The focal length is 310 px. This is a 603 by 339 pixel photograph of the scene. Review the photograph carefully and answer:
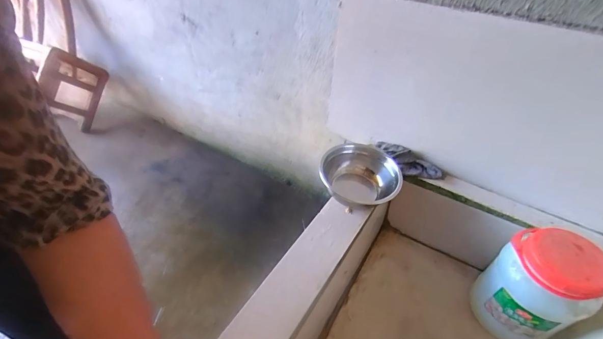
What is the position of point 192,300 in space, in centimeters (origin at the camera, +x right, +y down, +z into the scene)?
(-34.4, 41.5, 95.3)

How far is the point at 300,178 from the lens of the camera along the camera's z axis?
1245 mm

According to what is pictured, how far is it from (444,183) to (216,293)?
0.76 meters

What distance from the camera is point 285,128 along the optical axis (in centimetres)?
111.8

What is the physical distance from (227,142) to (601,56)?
1163mm

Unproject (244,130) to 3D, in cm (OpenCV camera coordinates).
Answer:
(-23.0, -15.8, 124.2)

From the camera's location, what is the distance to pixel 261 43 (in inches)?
37.35

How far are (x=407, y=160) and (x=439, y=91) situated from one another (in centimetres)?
18.8

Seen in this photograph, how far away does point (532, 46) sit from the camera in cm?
61.5

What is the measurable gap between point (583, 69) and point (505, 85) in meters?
0.12

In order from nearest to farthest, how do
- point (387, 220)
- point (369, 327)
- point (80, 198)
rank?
point (80, 198) < point (369, 327) < point (387, 220)

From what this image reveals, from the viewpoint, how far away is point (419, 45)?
2.400 feet

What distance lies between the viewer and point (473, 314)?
2.592 ft

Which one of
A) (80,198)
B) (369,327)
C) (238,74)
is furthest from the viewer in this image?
(238,74)

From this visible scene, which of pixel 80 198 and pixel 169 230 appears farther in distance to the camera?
pixel 169 230

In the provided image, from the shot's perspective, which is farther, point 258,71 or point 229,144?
point 229,144

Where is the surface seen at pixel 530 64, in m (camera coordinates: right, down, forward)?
(0.452, -0.207, 0.643)

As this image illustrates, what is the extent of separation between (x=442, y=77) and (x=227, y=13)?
646 millimetres

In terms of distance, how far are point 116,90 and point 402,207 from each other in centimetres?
162.1

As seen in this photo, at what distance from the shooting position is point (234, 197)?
1262mm

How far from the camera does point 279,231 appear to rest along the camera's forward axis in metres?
1.14

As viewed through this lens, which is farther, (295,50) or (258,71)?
(258,71)

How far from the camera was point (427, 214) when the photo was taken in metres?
0.88
